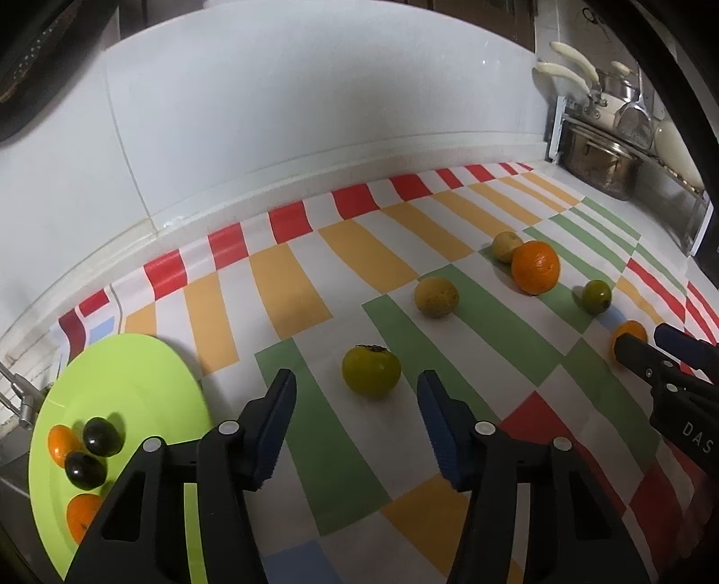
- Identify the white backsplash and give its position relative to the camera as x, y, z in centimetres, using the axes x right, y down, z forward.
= (-4.2, -19.3, 22.5)
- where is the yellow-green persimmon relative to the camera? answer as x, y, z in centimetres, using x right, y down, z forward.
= (0.7, 3.2, 12.9)
